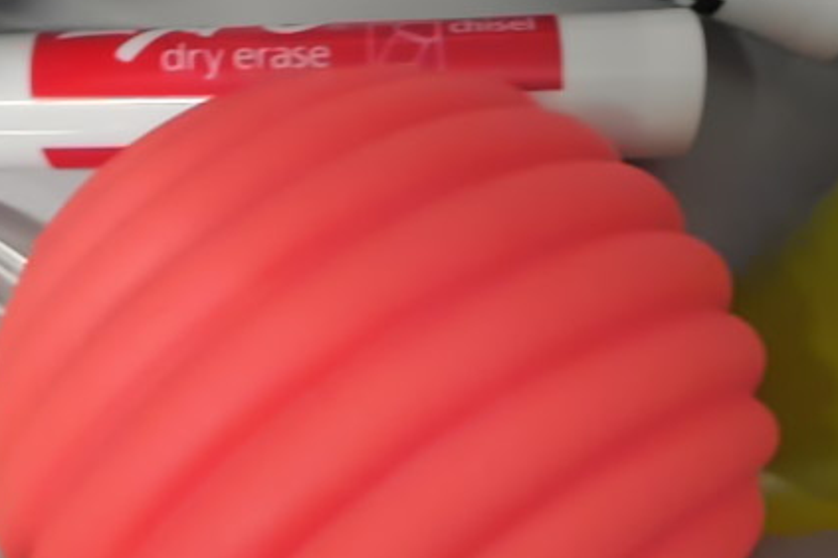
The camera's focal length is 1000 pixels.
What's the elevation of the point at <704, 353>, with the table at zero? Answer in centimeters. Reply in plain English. Its height is 6.1 centimeters.
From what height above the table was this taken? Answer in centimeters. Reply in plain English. The camera is at 14.0 centimeters.
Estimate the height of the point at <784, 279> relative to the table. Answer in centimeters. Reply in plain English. It's 1.9 centimeters up.
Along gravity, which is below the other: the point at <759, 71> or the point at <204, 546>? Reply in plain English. The point at <759, 71> is lower.
